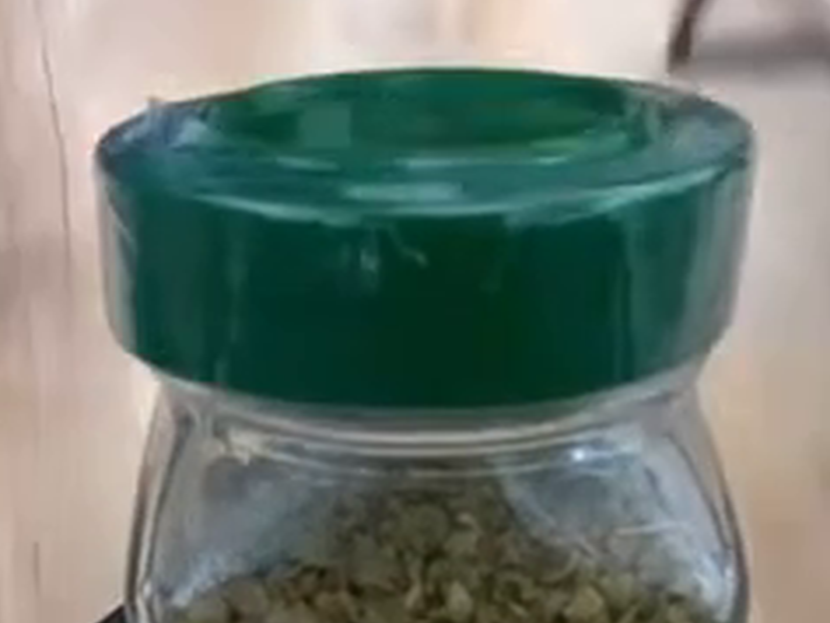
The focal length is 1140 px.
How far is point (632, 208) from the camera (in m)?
0.063
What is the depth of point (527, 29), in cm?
41.3
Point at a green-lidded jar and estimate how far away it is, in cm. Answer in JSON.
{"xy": [425, 246], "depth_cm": 6.2}
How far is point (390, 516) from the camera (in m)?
0.072
